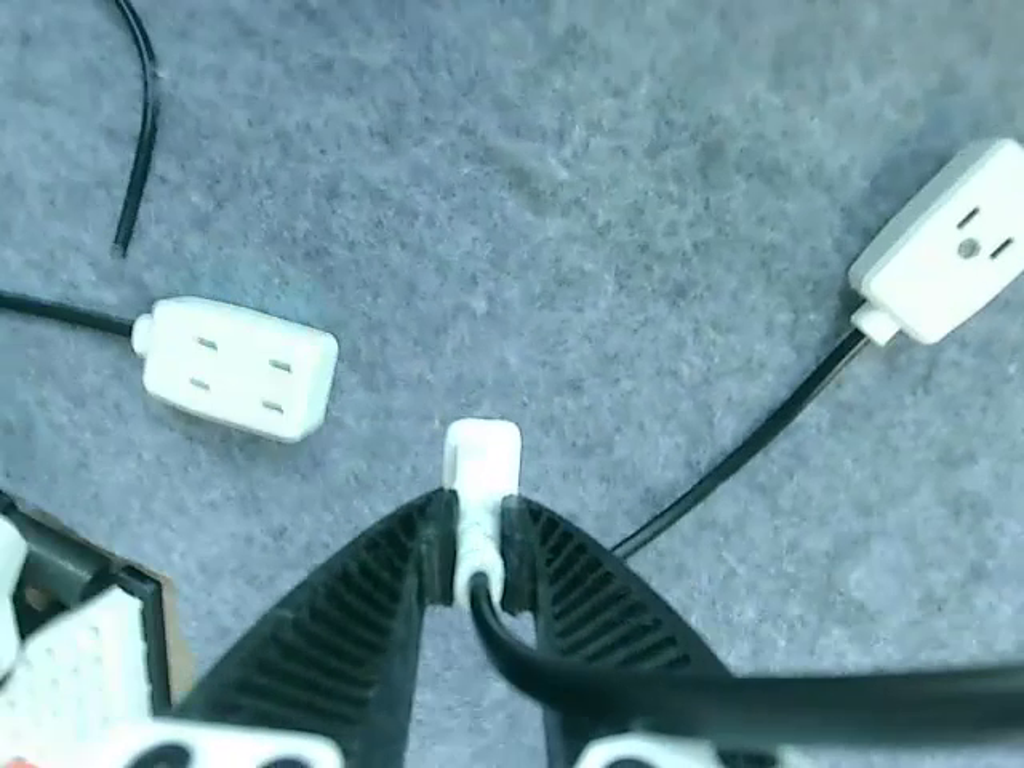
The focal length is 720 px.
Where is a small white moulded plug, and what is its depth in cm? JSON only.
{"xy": [482, 455], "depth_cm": 14.0}
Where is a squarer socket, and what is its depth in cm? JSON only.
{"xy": [946, 240], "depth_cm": 18.5}
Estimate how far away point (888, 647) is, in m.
0.23
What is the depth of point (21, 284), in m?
0.22
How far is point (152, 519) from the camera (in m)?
0.23
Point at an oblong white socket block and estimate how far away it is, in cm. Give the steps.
Pixel: (240, 365)
Edges: (132, 335), (328, 394)
Apparent span = √((328 - 132)² + (394 - 335)²) = 205 px
True span ≈ 5.9 cm
Distance = focal length × true span / apparent span = 720 × 5.9 / 205 = 20.7 cm
